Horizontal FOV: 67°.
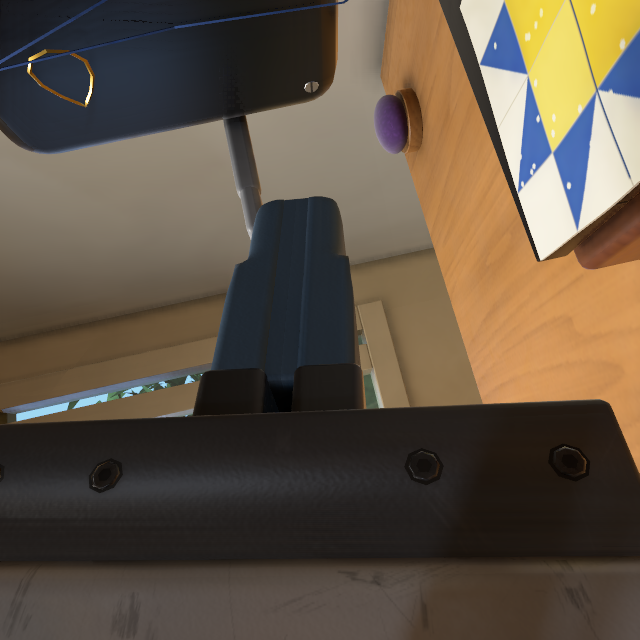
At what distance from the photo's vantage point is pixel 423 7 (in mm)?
473

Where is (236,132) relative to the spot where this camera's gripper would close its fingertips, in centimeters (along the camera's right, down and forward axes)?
(-3.2, -6.2, 7.3)

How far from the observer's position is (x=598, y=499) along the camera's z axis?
0.057 m

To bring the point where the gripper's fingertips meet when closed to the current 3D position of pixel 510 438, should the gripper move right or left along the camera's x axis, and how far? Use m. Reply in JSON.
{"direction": "right", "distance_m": 0.028}

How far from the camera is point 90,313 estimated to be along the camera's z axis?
128.2cm

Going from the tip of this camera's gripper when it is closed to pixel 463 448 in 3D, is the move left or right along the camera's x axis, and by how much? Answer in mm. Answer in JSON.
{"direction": "right", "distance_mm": 22}

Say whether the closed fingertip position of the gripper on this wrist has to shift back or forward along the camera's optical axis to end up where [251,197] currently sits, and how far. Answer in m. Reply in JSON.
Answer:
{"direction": "forward", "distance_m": 0.064}

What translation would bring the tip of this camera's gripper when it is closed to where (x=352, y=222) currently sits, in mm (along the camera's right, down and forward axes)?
(78, -208, 982)

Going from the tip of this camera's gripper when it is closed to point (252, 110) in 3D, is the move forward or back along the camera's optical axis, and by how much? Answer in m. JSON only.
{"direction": "forward", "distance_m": 0.064}

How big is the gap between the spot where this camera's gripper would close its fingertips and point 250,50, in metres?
0.085

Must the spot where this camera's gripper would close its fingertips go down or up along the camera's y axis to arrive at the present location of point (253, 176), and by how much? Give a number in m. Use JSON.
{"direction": "up", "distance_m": 0.042}

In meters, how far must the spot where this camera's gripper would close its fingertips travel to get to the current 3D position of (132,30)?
0.092

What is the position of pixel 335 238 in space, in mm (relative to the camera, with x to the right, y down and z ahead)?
(3, -18, 105)

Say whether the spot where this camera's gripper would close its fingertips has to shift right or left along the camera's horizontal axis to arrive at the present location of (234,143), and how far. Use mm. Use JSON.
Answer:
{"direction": "left", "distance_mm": 33}

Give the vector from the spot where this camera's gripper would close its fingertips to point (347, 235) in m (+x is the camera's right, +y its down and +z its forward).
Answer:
(0.070, -0.188, 1.042)

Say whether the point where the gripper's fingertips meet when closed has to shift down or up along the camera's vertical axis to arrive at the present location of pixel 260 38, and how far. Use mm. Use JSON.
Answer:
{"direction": "up", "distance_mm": 77}

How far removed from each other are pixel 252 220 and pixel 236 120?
4.8 centimetres

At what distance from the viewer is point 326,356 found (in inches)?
3.26
